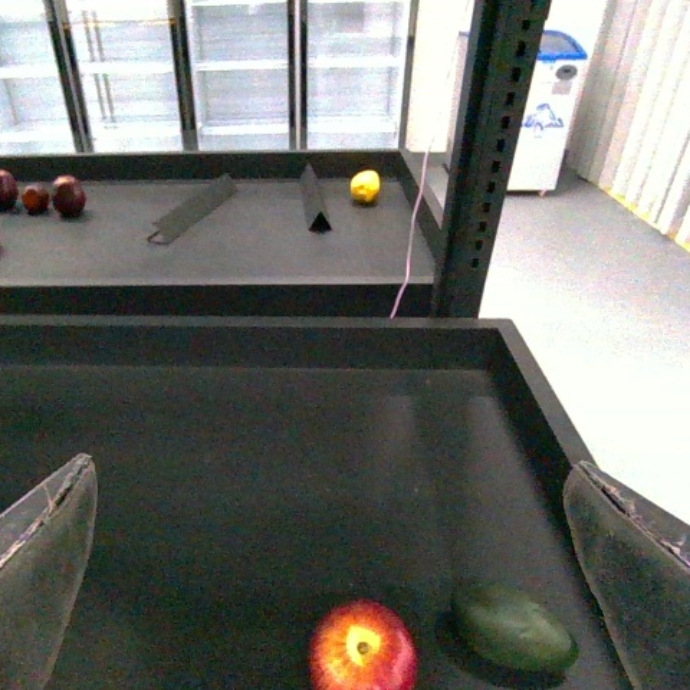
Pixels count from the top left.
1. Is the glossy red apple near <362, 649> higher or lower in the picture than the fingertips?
lower
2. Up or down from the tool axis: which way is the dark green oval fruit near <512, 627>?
down
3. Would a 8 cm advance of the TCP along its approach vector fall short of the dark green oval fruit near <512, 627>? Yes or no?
yes
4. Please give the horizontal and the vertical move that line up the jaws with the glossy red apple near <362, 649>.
right: 4.9 cm; down: 32.0 cm
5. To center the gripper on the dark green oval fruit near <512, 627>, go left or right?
right
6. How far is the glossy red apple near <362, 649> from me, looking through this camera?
40.9 cm
